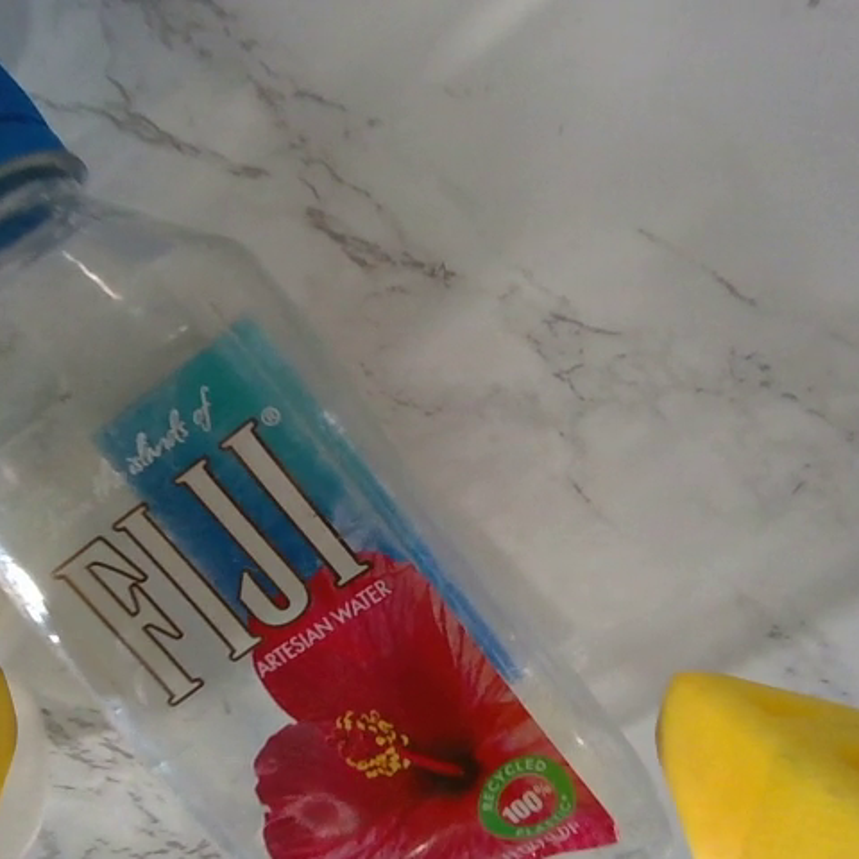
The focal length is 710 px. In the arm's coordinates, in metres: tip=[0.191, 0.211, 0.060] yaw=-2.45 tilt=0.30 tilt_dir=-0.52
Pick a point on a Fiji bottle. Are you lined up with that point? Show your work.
Fiji bottle: pixel (297, 591)
Where the gripper would land: (337, 707)
Offset right in the image ~ -0.005 m
Offset up in the image ~ 0.017 m
Image right, in the arm's axes = (cos(yaw), sin(yaw)) = (cos(-2.45), sin(-2.45)) = (-0.770, -0.638)
Image up, in the arm's axes = (-sin(yaw), cos(yaw)) = (0.638, -0.770)
Move = offset right * image right + offset up * image up = -0.005 * (-0.770, -0.638) + 0.017 * (0.638, -0.770) = (0.015, -0.010) m
Target = tip + move = (0.191, 0.211) + (0.015, -0.010) = (0.206, 0.201) m
Distance to move = sqrt(0.015**2 + (-0.010)**2) = 0.018 m
Lined up (within 0.02 m)? 0.018 < 0.02, so yes
